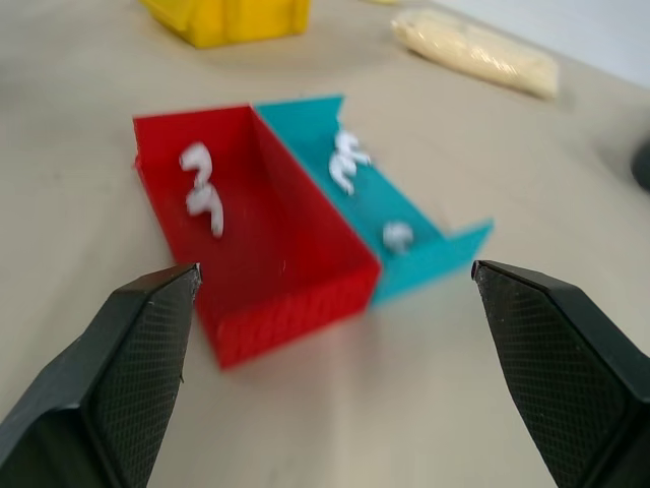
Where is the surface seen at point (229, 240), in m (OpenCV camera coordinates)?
(-0.051, -0.002, 0.227)

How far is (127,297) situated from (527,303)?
0.254ft

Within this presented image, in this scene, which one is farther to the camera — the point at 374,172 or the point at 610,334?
the point at 374,172

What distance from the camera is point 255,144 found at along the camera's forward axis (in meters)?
0.270

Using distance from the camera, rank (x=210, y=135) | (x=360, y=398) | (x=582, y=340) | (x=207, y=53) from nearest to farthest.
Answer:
(x=582, y=340)
(x=360, y=398)
(x=210, y=135)
(x=207, y=53)

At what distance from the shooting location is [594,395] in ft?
0.202

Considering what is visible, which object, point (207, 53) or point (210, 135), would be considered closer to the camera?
point (210, 135)

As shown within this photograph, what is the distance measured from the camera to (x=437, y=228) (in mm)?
268

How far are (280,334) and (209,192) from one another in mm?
100

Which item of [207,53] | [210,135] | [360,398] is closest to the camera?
[360,398]

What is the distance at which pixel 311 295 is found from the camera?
0.561 feet

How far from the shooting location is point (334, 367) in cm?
19.0

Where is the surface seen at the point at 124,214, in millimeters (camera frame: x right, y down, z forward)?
(-114, -17, 233)

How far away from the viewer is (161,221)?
229 mm

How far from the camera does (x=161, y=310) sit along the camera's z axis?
0.252 ft

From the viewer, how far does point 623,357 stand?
6.0 centimetres

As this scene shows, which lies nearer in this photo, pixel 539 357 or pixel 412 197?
pixel 539 357

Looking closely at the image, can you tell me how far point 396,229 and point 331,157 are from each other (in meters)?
0.085

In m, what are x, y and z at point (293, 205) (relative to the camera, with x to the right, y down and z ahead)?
(-0.016, -0.023, 0.243)

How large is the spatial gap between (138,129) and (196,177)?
42 mm

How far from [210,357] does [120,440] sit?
0.422ft

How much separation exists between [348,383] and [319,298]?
0.044 m

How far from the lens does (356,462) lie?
16.0 cm
